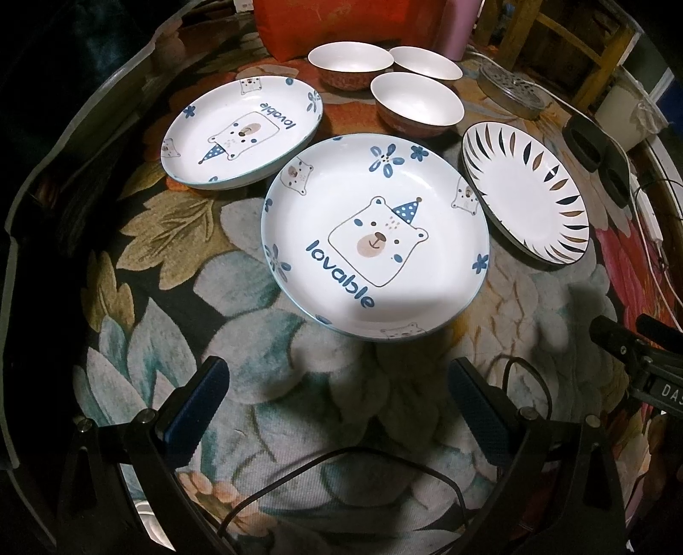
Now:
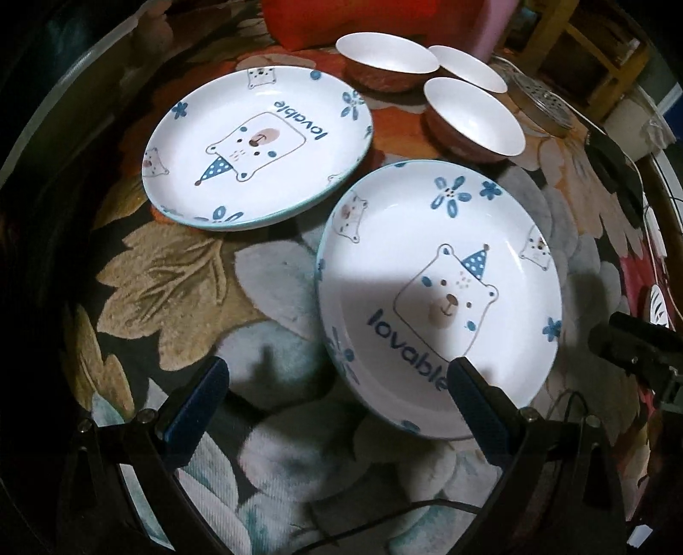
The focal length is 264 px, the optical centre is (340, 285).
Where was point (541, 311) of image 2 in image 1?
[471, 250]
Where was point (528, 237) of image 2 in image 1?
[457, 188]
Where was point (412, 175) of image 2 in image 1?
[350, 145]
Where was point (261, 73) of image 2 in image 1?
[250, 82]
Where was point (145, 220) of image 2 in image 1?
[162, 189]
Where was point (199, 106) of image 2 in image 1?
[204, 108]
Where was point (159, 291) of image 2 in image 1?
[166, 236]
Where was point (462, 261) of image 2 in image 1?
[393, 209]
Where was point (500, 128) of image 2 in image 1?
[443, 107]
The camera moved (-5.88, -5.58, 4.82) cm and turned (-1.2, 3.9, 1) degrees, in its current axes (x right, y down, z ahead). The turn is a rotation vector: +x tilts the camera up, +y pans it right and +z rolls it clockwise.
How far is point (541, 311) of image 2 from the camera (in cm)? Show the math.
In image 1: (471, 250)
Lens distortion: too large to triangulate
Depth ≈ 15.7 cm
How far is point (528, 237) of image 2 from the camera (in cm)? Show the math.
In image 1: (457, 188)
Lens distortion: too large to triangulate
Depth ≈ 16.6 cm
